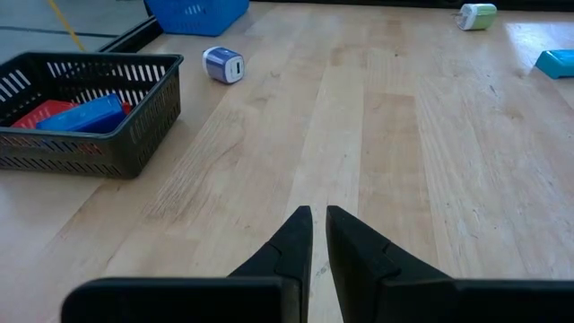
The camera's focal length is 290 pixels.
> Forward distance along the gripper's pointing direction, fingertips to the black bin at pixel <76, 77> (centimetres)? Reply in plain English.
18.0 centimeters along the approach axis.
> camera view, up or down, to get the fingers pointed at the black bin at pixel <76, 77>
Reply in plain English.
I'd say up.
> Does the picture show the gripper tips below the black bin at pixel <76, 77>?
Yes.
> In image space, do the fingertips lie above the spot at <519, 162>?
No.
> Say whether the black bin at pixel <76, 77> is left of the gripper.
yes
